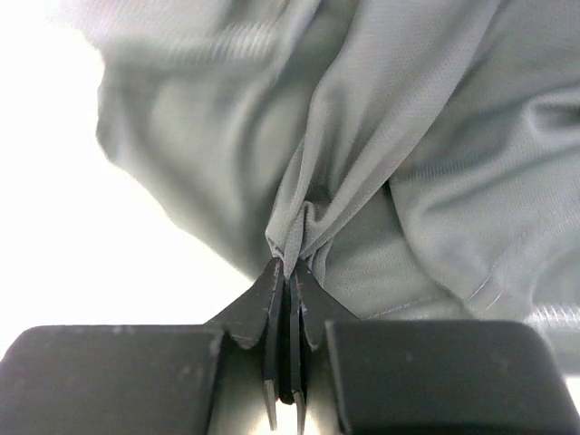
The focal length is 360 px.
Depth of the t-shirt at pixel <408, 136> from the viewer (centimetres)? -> I'd say 12.7 centimetres.
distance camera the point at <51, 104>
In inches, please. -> The camera is 7.3 inches from the point at <51, 104>.
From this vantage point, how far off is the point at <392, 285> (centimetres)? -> Around 14.8 centimetres.
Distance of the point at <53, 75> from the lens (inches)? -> Maybe 7.2 inches.
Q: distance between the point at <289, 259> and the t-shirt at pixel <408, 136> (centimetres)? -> The distance is about 6.1 centimetres.
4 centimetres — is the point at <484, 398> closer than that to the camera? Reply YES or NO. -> YES
